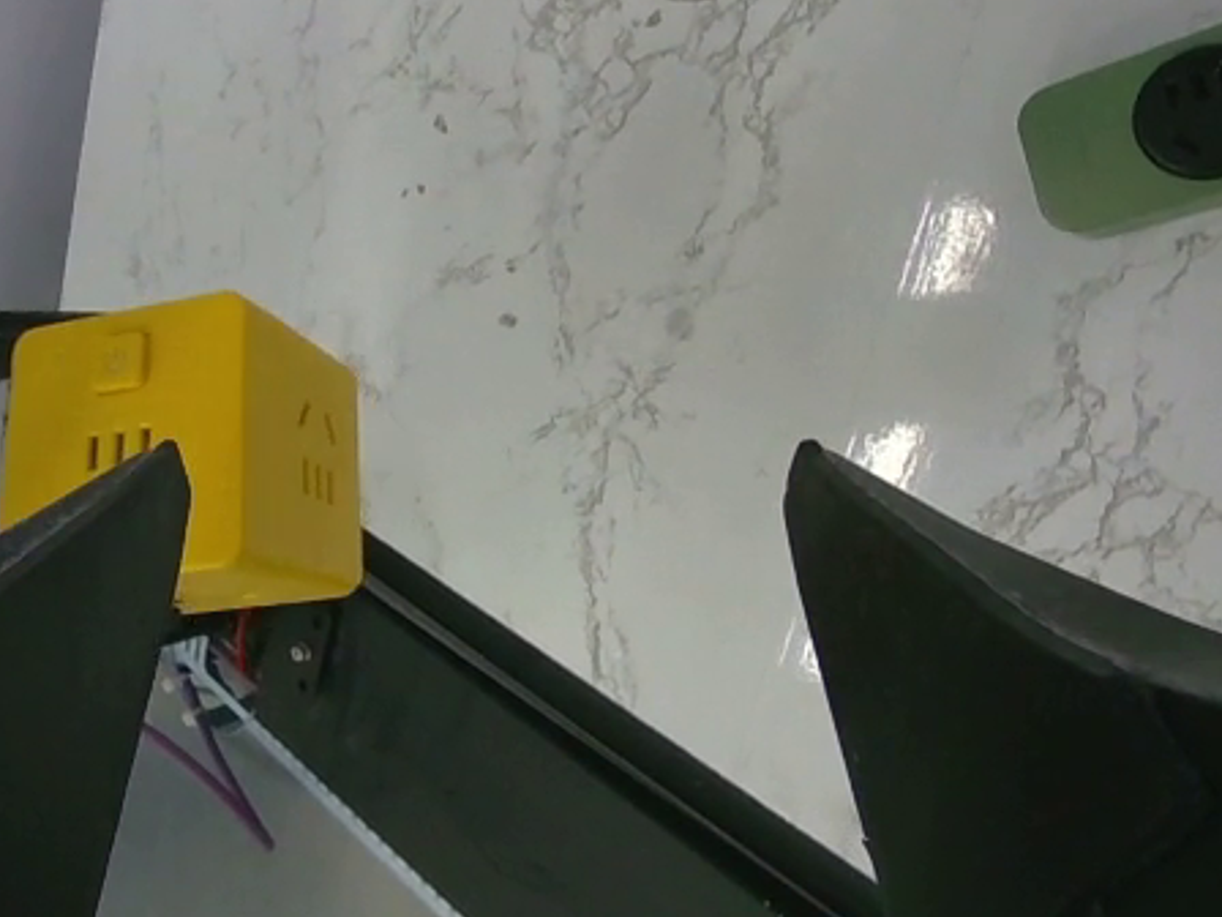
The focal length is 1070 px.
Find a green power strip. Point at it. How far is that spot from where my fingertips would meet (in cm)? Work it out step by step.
Where the fingertips would meet: at (483, 473), depth ≈ 14.9 cm
Green power strip: at (1097, 186), depth ≈ 31.0 cm
Ahead = object depth − fingertip depth = 31.0 − 14.9 = 16.1 cm
Right of the fingertips ≈ 17.8 cm
Down from the fingertips ≈ -6.1 cm
Straight-line distance = √(ahead² + right² + down²) = √(16.1² + 17.8² + (-6.1)²) = 24.8 cm
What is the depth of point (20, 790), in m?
0.10
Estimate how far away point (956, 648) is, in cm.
9.5
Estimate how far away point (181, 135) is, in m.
0.68
